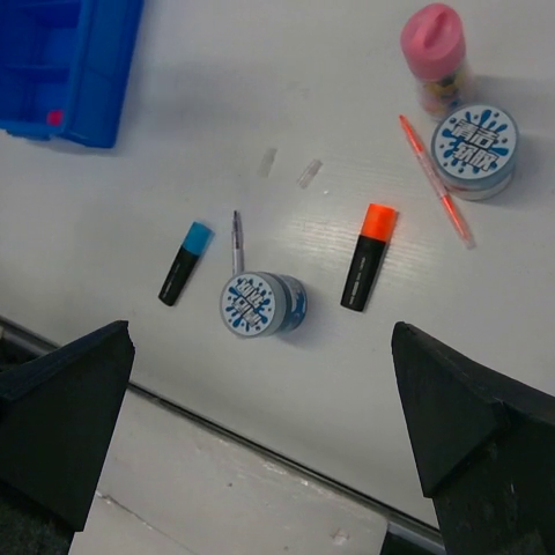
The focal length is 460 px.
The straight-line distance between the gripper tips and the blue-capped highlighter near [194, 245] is 39.3 centimeters.
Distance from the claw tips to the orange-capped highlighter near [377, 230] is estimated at 30.8 centimeters.
